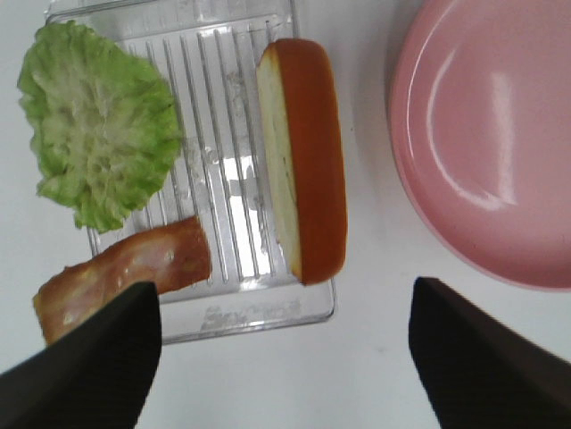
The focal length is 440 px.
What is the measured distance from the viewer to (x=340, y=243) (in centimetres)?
16.2

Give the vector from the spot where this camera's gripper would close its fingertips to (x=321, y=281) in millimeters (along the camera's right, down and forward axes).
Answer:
(15, 2, 51)

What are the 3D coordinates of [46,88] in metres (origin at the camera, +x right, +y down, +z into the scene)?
(-0.118, -0.053, 0.221)

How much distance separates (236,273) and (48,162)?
0.14 meters

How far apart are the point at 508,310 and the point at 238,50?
24.7 cm

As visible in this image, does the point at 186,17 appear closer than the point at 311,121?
No

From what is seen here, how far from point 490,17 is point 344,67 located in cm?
9.1

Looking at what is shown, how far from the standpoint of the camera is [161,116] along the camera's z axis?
28.4 cm

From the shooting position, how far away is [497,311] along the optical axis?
298mm

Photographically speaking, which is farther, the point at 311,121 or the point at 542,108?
the point at 542,108

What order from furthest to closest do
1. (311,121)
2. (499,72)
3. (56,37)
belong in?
(499,72) > (56,37) > (311,121)

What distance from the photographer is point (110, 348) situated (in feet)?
0.29

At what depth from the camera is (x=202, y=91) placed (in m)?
0.28

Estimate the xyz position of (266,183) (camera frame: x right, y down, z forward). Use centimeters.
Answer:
(-1.2, -0.8, 29.2)

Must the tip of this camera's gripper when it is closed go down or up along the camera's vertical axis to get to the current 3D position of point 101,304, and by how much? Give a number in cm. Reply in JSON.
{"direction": "down", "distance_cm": 2.8}

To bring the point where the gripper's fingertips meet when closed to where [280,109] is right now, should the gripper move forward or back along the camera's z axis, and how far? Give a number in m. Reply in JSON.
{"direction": "forward", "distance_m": 0.036}

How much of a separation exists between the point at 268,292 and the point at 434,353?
0.663 ft

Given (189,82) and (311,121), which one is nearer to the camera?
(311,121)

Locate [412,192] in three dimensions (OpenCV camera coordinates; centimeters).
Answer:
(7.8, -0.1, 26.7)

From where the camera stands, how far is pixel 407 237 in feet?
0.96

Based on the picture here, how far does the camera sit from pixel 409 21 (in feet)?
0.91

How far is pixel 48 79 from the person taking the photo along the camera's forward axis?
0.728 ft

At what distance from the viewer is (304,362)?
30.5cm

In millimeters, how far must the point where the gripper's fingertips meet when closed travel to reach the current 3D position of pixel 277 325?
156

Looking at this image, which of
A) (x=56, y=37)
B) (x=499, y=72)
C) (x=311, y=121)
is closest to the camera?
(x=311, y=121)

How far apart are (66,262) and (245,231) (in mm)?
123

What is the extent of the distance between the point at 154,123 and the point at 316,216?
167mm
